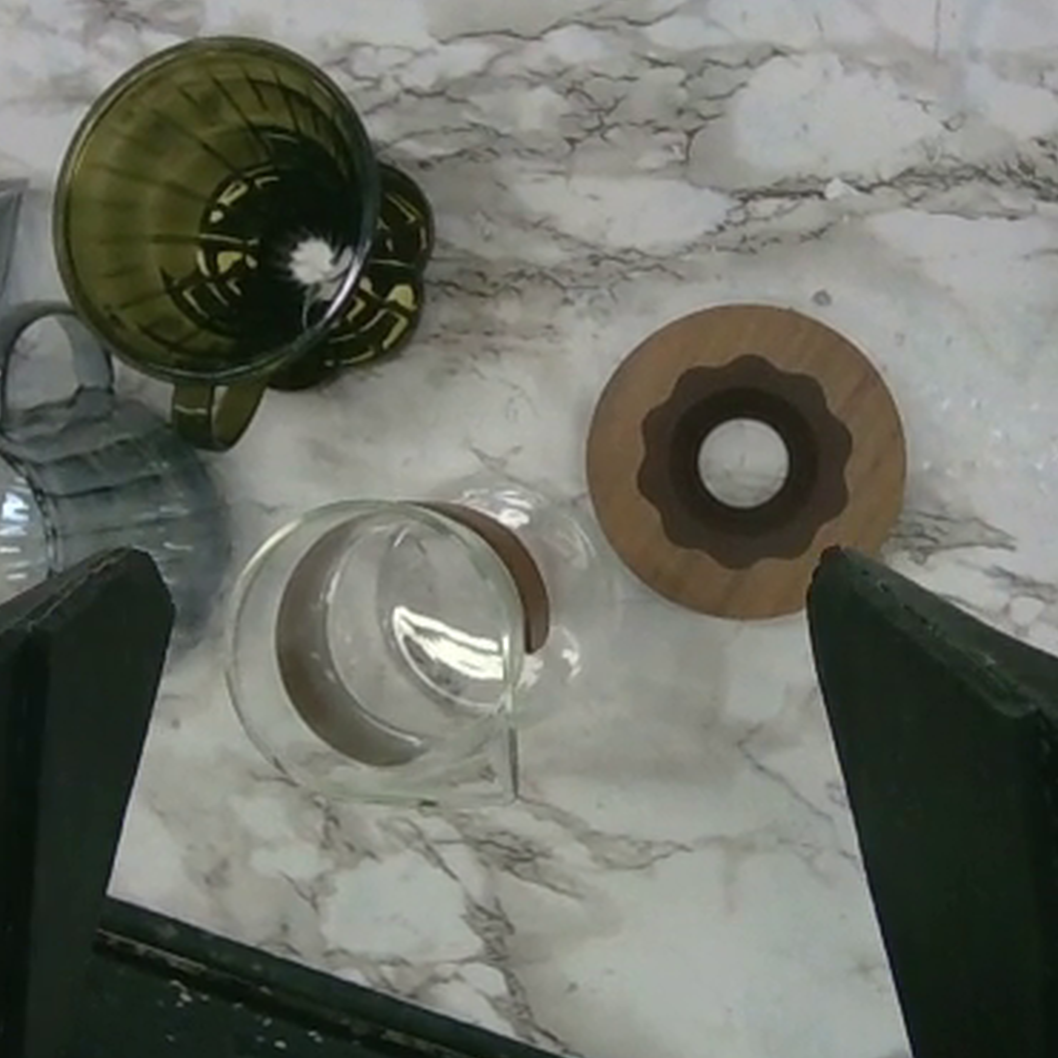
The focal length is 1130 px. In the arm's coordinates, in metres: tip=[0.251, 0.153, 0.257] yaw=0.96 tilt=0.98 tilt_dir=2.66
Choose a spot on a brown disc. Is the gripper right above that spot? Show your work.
Brown disc: pixel (773, 364)
Where the gripper would land: (646, 552)
Error right in the picture ≈ 0.041 m
Error up in the picture ≈ 0.058 m
Picture right, in the arm's axes = (cos(yaw), sin(yaw)) = (cos(0.96), sin(0.96)) = (0.574, 0.819)
Picture up, in the arm's axes = (-sin(yaw), cos(yaw)) = (-0.819, 0.574)
Move = error right × picture right + error up × picture up = 0.041 × (0.574, 0.819) + 0.058 × (-0.819, 0.574) = (-0.024, 0.067) m
Target = tip + move = (0.251, 0.153) + (-0.024, 0.067) = (0.227, 0.220) m
Length of the move = √((-0.024)² + 0.067²) = 0.071 m
Lined up (within 0.02 m)? 0.071 ≥ 0.02, so no
